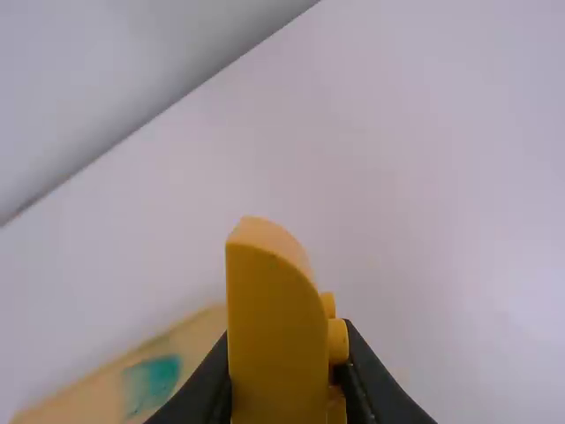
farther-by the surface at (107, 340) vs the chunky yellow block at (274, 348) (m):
0.234
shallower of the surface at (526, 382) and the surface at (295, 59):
surface at (526, 382)
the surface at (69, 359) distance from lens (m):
0.316
